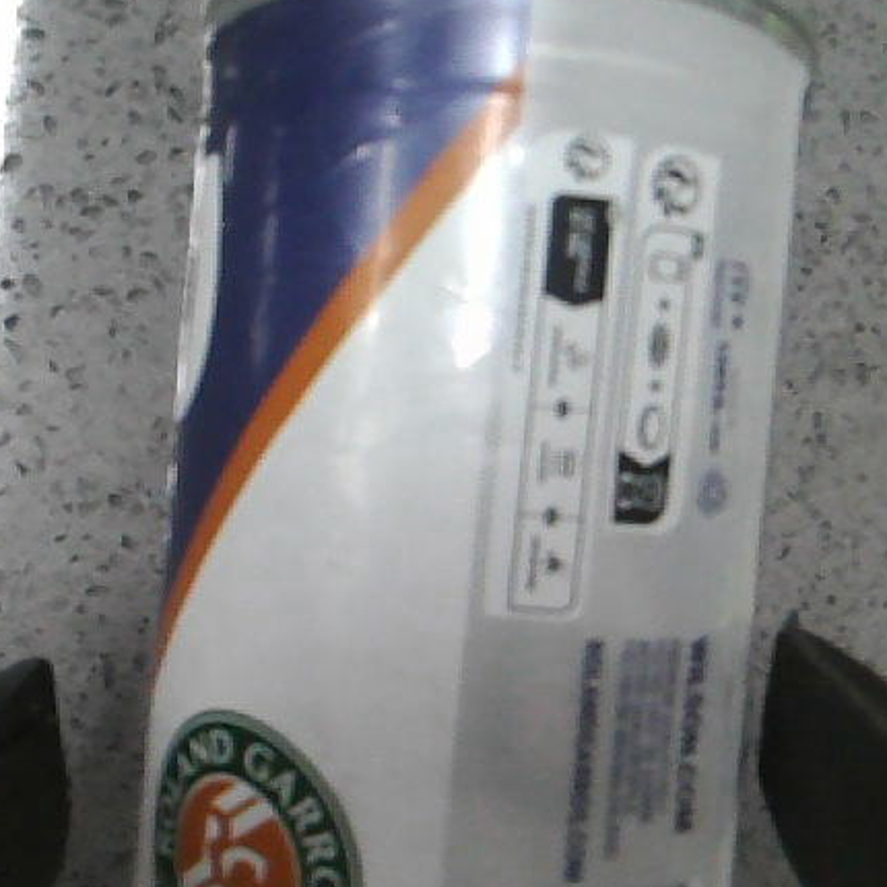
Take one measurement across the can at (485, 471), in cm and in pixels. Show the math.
Physical size ≈ 6.3 cm
Edges: (180, 444), (761, 497)
Size in pixels = sqrt((761 - 180)^2 + (497 - 444)^2) = 583 px
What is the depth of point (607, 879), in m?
0.098
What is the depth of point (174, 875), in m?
0.105
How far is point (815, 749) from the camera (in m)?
0.102
